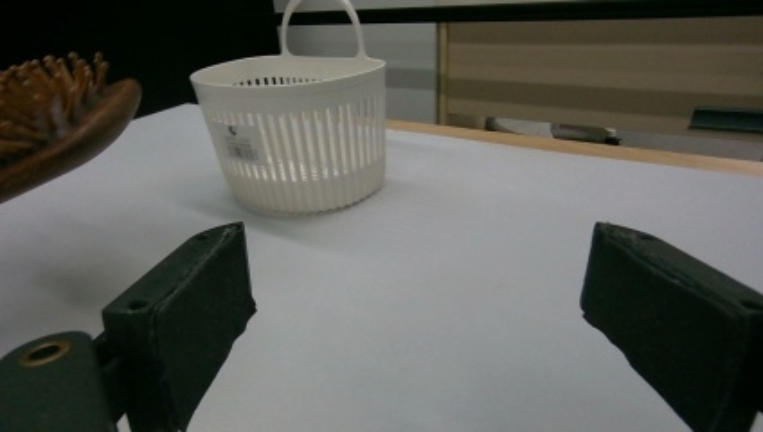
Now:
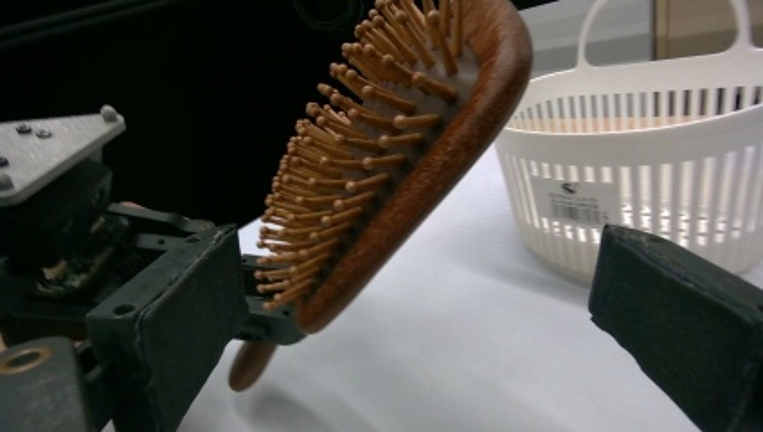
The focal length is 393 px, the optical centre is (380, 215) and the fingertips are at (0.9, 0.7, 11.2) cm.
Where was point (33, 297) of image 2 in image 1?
out of view
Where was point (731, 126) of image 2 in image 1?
[325, 90]
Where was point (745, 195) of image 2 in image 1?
[340, 149]
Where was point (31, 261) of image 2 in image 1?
out of view
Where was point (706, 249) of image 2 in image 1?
[315, 185]
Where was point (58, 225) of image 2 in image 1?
out of view
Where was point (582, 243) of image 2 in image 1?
[249, 179]
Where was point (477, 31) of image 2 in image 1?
out of view
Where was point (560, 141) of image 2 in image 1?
[222, 90]
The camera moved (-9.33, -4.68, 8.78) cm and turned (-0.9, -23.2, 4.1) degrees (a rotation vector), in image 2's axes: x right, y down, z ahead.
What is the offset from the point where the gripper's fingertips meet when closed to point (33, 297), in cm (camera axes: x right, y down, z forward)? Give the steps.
In image 1: out of view, so can't triangulate
Depth by eye ≈ 15.5 cm
Right of the camera ≈ -13.9 cm
Down from the camera ≈ 3.3 cm
Offset = (right, down, depth) − fingertips = (-13.9, 3.3, 15.5) − (0.9, 0.7, 11.2) = (-14.8, 2.6, 4.3) cm
If I closed now, would that point be between the fingertips? no
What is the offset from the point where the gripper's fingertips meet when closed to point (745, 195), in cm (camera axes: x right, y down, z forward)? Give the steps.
In image 1: (340, 149)
Lens distortion: small
Corrected for the turn = (340, 149) rotated by (0.9, 23.2, -4.1) degrees = (498, 137)
Shift in x = 498 − 745 = -247 px
Pixels from centre = 498 − 380 = 118 px
Depth = (focal length × move right − pixels from centre × move ahead) / shift = (393 × (-9.33) − 118 × 8.78) / (-247) = (-3666.69 − 1036.04) / (-247) = -4702.73 / (-247) = 19.0 cm
Right of the camera ≈ 17.9 cm
Down from the camera ≈ -1.0 cm
Offset = (right, down, depth) − fingertips = (17.9, -1.0, 19.0) − (0.9, 0.7, 11.2) = (17.0, -1.7, 7.8) cm
If I closed now, would that point be between the fingertips? no
